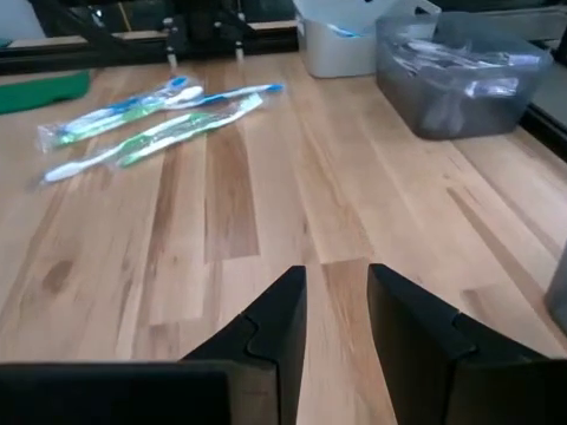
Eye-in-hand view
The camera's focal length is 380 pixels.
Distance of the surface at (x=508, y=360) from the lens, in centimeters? Around 5.5 centimeters.
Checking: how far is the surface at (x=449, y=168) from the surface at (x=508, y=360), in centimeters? Around 35.5 centimeters.
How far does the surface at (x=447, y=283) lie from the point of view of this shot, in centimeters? Around 27.1 centimeters.
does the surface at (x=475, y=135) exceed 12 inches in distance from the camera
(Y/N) Y.
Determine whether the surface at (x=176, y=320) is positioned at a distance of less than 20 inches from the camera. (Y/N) Y.
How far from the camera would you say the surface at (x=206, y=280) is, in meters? Around 0.287 meters.
